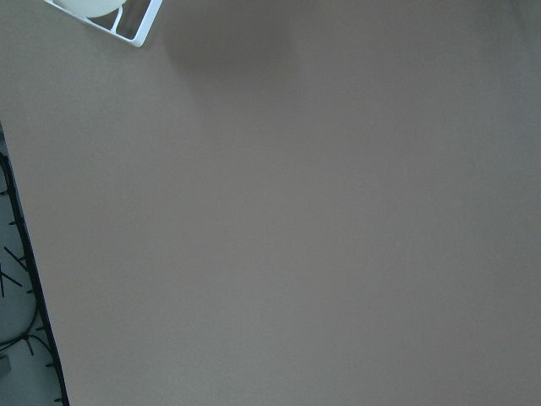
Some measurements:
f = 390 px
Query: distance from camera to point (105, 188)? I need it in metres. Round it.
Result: 0.39 metres
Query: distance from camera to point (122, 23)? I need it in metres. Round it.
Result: 0.38 metres
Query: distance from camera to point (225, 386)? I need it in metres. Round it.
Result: 0.37 metres
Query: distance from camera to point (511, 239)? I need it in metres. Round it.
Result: 0.33 metres
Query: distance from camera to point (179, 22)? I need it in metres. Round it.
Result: 0.38 metres
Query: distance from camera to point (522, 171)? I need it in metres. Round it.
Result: 0.33 metres
